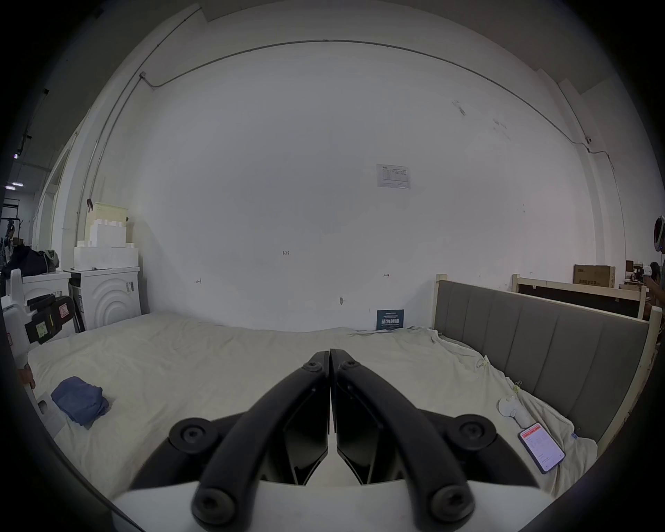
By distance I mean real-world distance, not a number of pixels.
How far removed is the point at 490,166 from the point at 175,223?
2522 millimetres

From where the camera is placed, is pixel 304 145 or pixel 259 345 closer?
pixel 259 345

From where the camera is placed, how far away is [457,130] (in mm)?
1118

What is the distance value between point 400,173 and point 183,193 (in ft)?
5.172

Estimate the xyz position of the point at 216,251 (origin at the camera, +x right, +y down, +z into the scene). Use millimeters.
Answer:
(-772, -97, 1161)

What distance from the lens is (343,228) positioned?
3.817ft

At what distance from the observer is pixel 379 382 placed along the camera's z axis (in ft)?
0.230

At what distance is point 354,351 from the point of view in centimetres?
82.9

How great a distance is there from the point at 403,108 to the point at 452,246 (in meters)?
1.099

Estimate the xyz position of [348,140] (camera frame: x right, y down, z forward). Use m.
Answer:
(0.104, -0.841, 1.140)

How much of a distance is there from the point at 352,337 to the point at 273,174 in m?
1.099

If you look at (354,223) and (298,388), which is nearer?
(298,388)

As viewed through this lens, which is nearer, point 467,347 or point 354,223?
point 467,347

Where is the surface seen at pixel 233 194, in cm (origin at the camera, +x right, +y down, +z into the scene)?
(-66.2, -48.0, 115.1)

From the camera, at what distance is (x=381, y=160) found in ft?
3.761

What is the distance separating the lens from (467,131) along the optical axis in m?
1.113

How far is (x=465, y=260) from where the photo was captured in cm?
116.7

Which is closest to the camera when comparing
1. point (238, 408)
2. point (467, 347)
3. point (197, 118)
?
point (238, 408)

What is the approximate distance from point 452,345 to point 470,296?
0.773 feet

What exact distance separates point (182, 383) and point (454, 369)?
0.959 metres

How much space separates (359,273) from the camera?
3.845ft

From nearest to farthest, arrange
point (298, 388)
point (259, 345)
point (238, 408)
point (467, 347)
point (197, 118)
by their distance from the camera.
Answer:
point (298, 388) < point (238, 408) < point (467, 347) < point (259, 345) < point (197, 118)

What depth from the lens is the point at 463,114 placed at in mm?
1102
